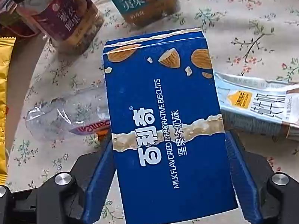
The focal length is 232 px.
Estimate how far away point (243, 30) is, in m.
0.297
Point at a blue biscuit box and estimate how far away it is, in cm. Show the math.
Pixel: (170, 125)
Endpoints: (112, 136), (221, 118)
Apparent size = sqrt((221 - 112)^2 + (136 - 118)^2) = 110 px
Physical size ≈ 5.2 cm
Distance from the camera = focal length * physical size / apparent size = 232 * 5.2 / 110 = 11.0 cm
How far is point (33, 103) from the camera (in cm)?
36.6
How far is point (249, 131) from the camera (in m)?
0.219
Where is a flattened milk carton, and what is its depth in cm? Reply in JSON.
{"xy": [267, 107], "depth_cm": 20.8}
